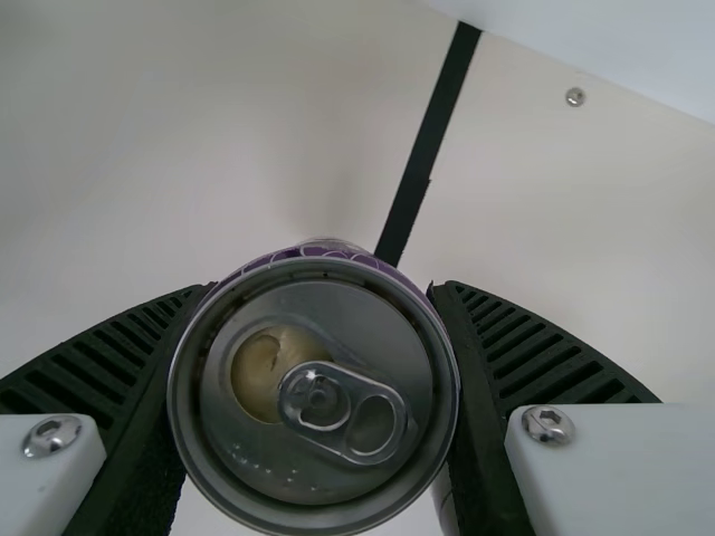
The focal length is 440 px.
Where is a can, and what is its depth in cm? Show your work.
Pixel: (314, 390)
Edges: (175, 439), (451, 347)
Apparent size = sqrt((451 - 175)**2 + (439 - 347)**2) = 291 px
Physical size ~ 5.5 cm
Distance from the camera = focal length * physical size / apparent size = 440 * 5.5 / 291 = 8.3 cm
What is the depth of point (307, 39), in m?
0.304
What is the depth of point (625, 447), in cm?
6.0
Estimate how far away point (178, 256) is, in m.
0.299
